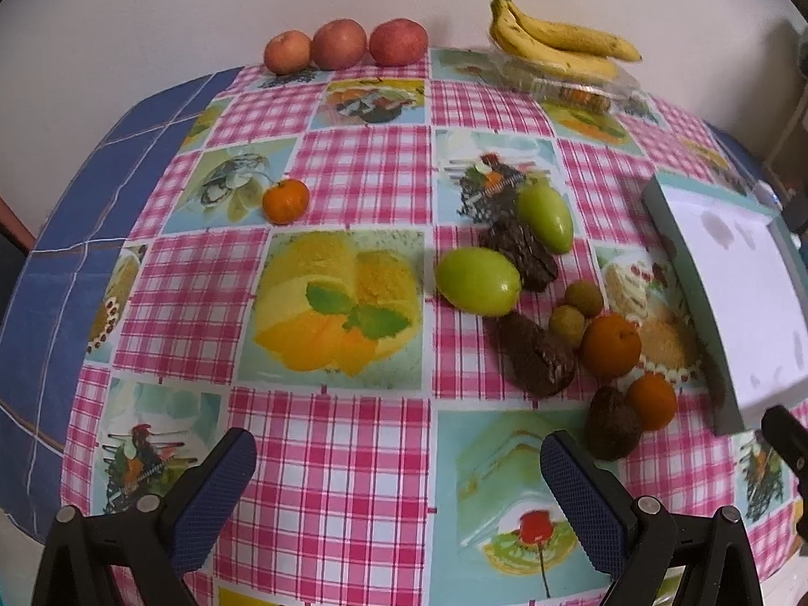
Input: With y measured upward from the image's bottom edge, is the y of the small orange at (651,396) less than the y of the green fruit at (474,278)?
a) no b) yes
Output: b
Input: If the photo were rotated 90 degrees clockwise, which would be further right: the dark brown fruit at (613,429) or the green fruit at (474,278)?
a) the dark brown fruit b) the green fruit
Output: b
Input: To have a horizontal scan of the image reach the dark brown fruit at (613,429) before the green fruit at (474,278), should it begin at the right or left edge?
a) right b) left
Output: a
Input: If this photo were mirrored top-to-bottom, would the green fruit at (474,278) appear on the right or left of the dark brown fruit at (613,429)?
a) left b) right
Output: a
